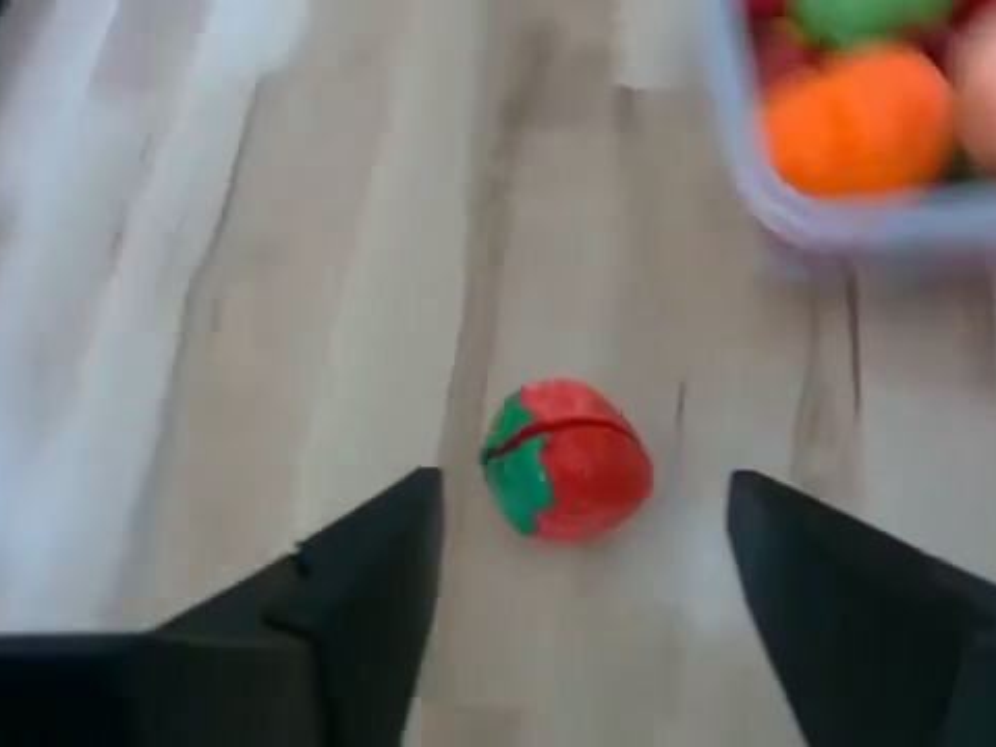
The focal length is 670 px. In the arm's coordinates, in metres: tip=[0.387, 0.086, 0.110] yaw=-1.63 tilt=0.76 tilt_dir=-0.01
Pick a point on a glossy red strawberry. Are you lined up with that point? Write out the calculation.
Glossy red strawberry: at (565, 457)
Spot straight below the gripper: (575, 579)
Offset right in the image ≈ -0.003 m
Offset up in the image ≈ 0.025 m
Image right, in the arm's axes = (cos(yaw), sin(yaw)) = (cos(-1.63), sin(-1.63)) = (-0.059, -0.998)
Image up, in the arm's axes = (-sin(yaw), cos(yaw)) = (0.998, -0.059)
Move = offset right × image right + offset up × image up = -0.003 × (-0.059, -0.998) + 0.025 × (0.998, -0.059) = (0.025, 0.002) m
Goal = tip + move = (0.387, 0.086) + (0.025, 0.002) = (0.412, 0.088) m
Length of the move = √(0.025² + 0.002²) = 0.025 m
Lined up (within 0.02 m)? 0.025 ≥ 0.02, so no
